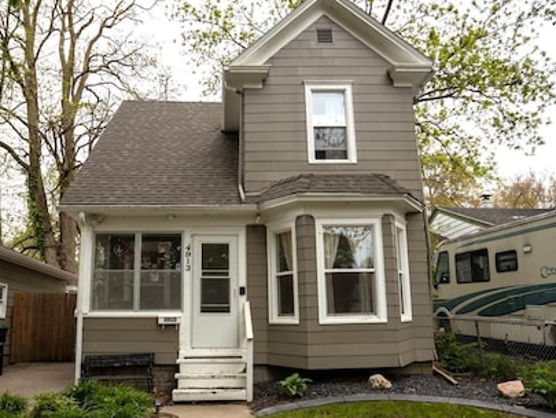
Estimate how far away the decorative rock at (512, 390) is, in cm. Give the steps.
Edges: (497, 391), (525, 388)
Real size ~ 38.1 cm
Size in pixels = sqrt((525 - 497)**2 + (391 - 388)**2) = 28 px
Focal length ~ 400 px
Depth = focal length * real size / size in pixels = 400 * 38.1 / 28 = 544.3 cm
